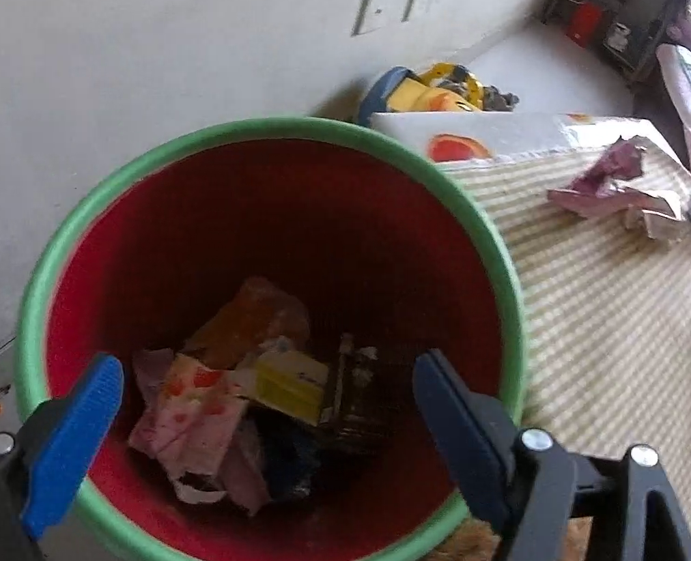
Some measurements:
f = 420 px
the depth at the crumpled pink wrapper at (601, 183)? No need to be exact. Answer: approx. 31cm
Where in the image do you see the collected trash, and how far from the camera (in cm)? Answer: (246, 403), 27cm
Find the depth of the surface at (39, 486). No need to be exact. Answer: approx. 6cm
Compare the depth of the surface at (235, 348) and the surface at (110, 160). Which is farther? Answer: the surface at (110, 160)
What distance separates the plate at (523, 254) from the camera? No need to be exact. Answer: can't see any plate
